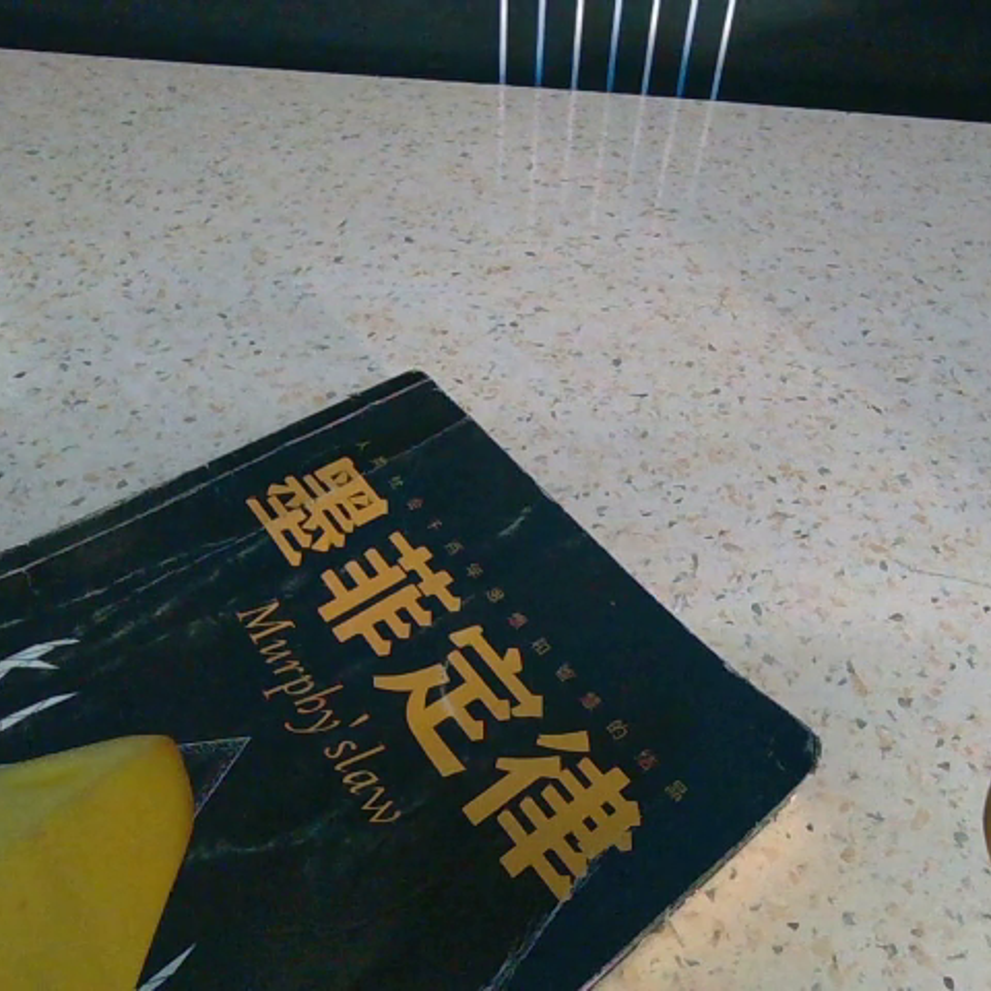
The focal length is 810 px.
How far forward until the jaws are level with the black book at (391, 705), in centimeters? 5.4
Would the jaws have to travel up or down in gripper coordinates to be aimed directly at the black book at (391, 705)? down
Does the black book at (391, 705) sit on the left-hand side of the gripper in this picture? Yes.
